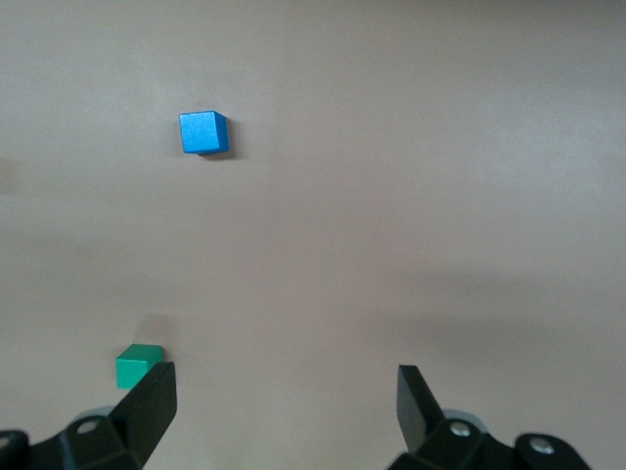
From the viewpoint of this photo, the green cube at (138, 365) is 554 mm away.
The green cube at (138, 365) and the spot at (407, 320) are 406 mm apart.
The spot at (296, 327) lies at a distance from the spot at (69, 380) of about 385 mm.
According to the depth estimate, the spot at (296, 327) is 583 mm from the camera.
